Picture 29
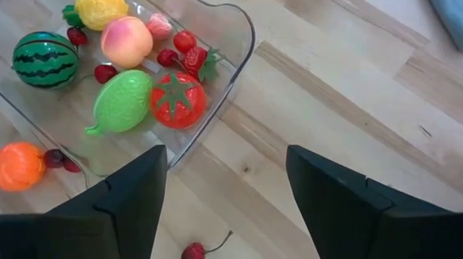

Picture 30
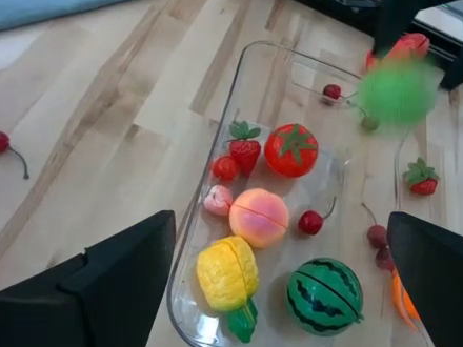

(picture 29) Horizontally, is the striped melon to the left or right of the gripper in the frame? Left.
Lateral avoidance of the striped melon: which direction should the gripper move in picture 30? Left.
